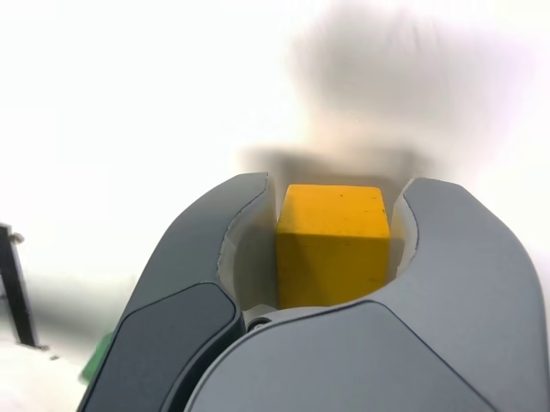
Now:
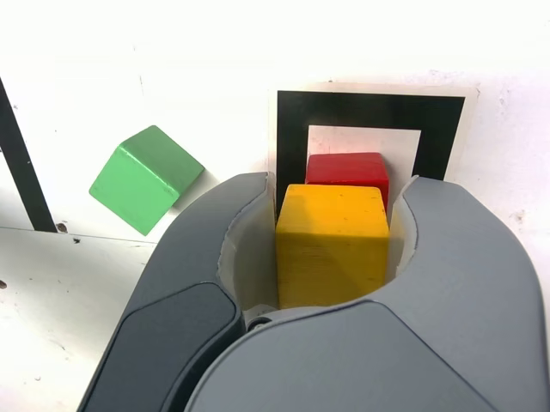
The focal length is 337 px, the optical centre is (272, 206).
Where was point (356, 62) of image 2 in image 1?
hidden
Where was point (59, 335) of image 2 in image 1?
[18, 400]
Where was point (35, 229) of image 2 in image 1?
[19, 343]
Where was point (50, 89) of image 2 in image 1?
[57, 282]
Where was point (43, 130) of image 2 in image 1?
[44, 299]
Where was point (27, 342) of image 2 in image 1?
out of view
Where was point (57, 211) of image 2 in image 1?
[41, 339]
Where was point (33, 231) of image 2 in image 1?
[17, 343]
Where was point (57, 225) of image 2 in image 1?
[39, 346]
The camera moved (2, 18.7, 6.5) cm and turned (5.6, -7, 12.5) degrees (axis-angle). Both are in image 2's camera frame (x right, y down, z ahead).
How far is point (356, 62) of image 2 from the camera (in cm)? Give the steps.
In image 1: hidden, so can't triangulate
Estimated depth: about 17.1 cm
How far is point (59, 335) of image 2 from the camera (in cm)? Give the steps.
In image 1: (18, 400)
Lens distortion: small
Corrected for the turn = (18, 400) rotated by (-5.6, 7, -12.5) degrees = (112, 477)
Parallax in y = 477 - 335 = 142 px
Pixels from centre = 477 - 206 = 271 px
Depth = (focal length * move down - pixels from centre * move ahead) / parallax = (337 * 18.7 - 271 * 6.5) / 142 = (6301.9 - 1761.5) / 142 = 4540.4 / 142 = 32.0 cm
